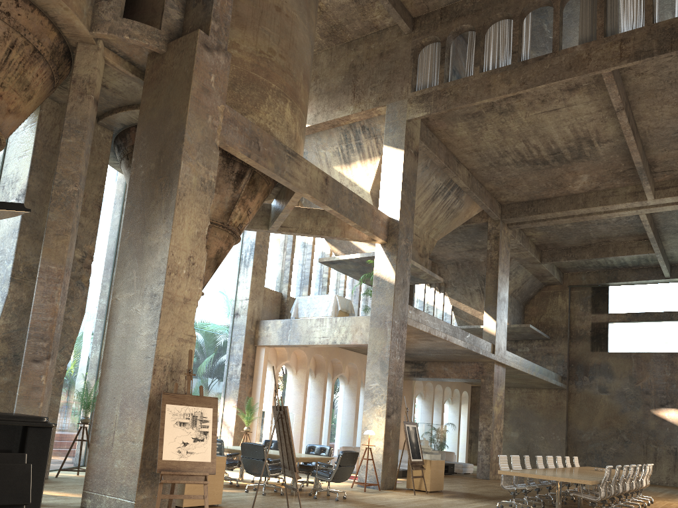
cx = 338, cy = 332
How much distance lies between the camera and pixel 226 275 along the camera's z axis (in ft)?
204

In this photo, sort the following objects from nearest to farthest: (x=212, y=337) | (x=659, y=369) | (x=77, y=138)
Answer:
(x=77, y=138) < (x=659, y=369) < (x=212, y=337)

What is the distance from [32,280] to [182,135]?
3.87 metres

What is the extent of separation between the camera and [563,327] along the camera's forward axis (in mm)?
27279

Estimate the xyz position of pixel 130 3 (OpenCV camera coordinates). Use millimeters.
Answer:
(-3754, -5937, 10491)

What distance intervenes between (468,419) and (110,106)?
72.7ft

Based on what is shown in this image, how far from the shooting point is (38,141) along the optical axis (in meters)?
9.62

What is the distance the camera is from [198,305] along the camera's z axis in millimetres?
58668

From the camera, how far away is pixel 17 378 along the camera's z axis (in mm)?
9592

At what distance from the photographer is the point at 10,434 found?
2.62ft

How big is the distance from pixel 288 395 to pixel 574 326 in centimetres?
3290

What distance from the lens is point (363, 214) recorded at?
13.0 m

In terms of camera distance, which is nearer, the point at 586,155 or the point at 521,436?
the point at 586,155

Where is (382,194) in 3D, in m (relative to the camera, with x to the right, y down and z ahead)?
(1.06, -3.36, 14.17)

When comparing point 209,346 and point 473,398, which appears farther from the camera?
point 209,346

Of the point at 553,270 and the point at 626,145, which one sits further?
the point at 553,270

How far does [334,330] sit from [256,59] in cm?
663

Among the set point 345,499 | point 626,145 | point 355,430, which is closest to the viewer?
point 345,499

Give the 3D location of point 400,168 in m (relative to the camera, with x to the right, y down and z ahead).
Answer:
(1.47, -3.96, 14.01)

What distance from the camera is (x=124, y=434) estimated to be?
7264 millimetres

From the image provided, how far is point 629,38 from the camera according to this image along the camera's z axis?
452 inches

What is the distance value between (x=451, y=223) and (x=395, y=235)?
262 inches

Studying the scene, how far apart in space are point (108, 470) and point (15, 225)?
15.4 ft
